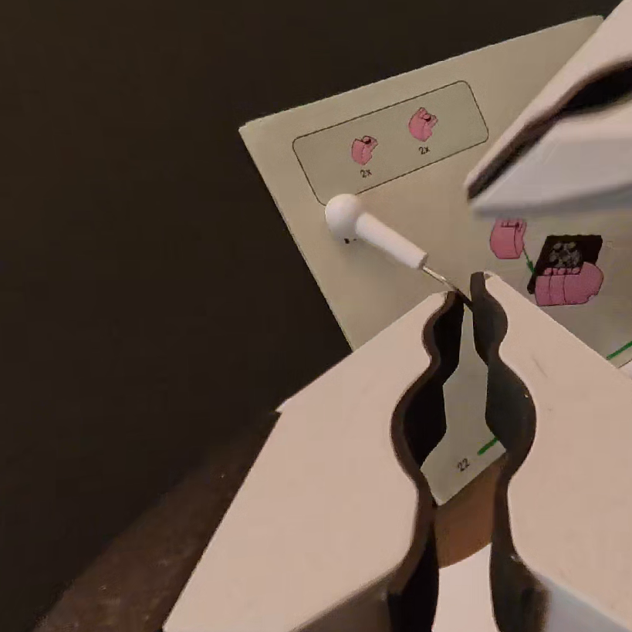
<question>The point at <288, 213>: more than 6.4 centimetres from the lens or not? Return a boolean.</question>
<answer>True</answer>
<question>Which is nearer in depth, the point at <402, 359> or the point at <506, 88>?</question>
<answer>The point at <402, 359>.</answer>
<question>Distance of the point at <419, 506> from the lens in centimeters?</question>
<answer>7.7 centimetres.</answer>
